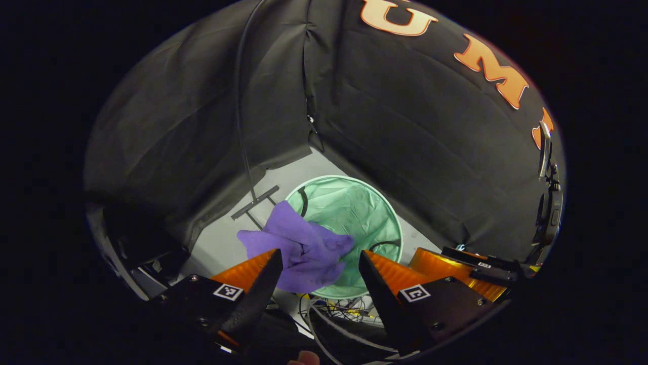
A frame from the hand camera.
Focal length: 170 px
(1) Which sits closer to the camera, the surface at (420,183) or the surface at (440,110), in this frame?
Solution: surface at (440,110)
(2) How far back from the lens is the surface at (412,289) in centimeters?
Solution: 6.9
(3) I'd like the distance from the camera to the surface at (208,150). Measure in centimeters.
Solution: 52.5
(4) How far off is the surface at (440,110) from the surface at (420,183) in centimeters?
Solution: 44.3
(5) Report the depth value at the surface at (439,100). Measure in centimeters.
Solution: 42.4
